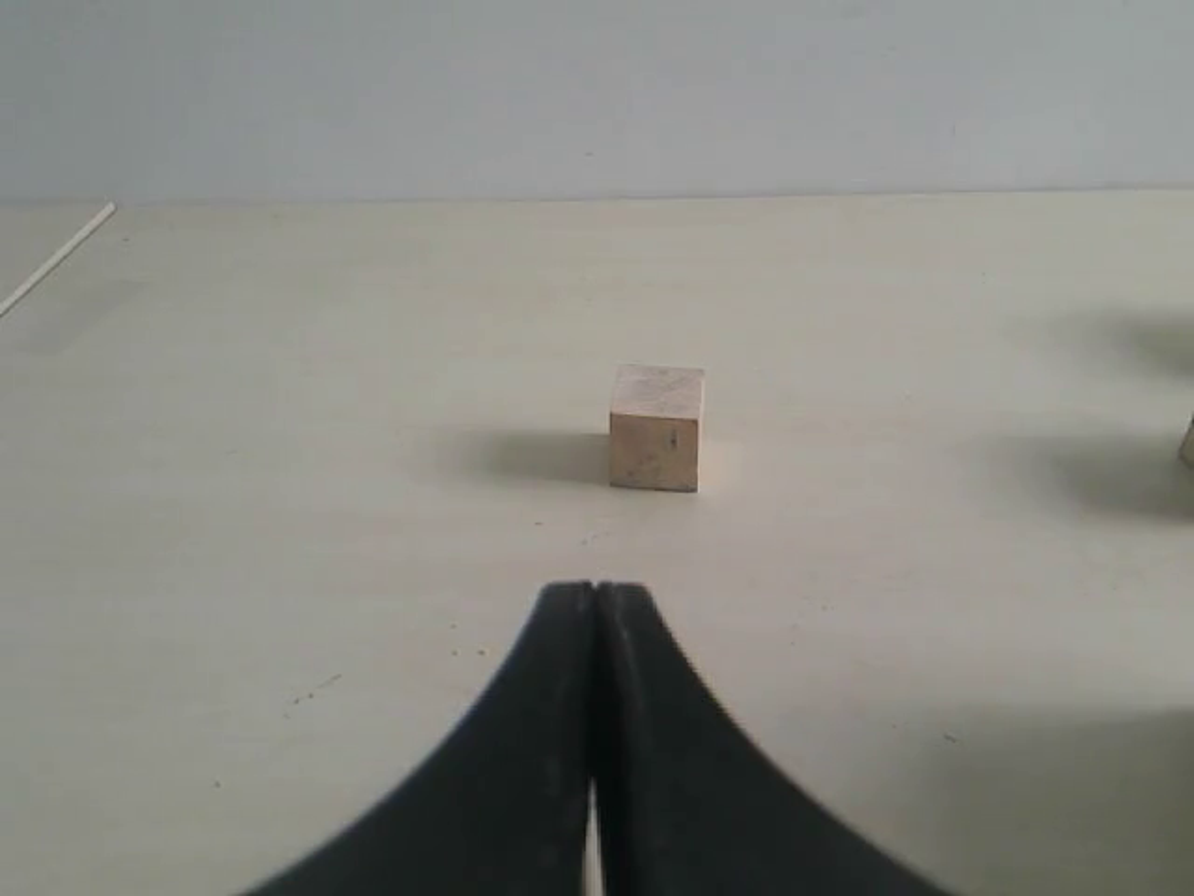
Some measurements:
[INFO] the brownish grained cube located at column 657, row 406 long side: 5.3 centimeters
